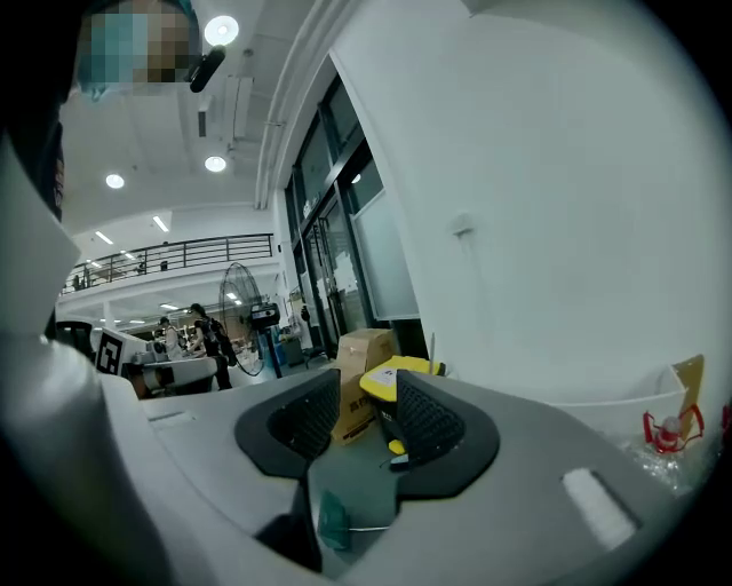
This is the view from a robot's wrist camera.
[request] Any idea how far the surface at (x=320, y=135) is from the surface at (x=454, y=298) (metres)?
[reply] 3.524 metres
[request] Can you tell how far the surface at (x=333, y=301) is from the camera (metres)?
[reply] 2.572 metres
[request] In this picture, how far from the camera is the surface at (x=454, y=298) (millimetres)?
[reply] 829 millimetres
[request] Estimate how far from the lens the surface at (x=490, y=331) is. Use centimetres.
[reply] 70.0 centimetres
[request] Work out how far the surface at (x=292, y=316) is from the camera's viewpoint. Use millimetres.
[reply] 3721 millimetres
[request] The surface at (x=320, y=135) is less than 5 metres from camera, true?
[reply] Yes
